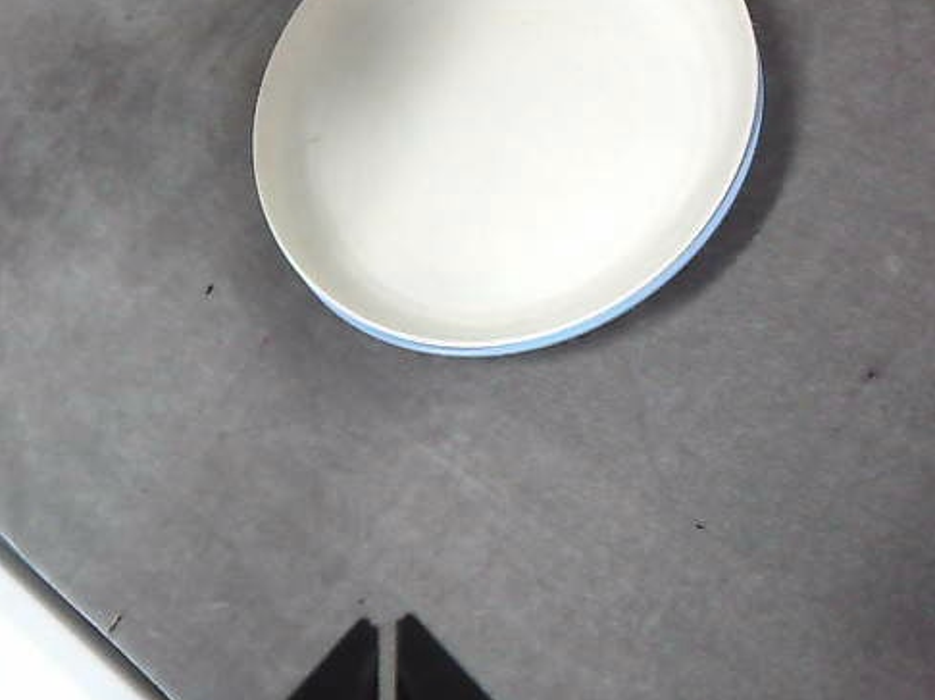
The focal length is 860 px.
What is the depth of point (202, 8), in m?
0.460
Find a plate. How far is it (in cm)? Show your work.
Location: (506, 152)
Opposite edges: (254, 168), (749, 168)
Apparent span = 749 - 254 = 495 px
True span ≈ 20.1 cm
Distance from the camera = focal length · true span / apparent span = 860 · 20.1 / 495 = 34.9 cm
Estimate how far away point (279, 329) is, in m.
0.393
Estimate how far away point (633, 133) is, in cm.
35.0
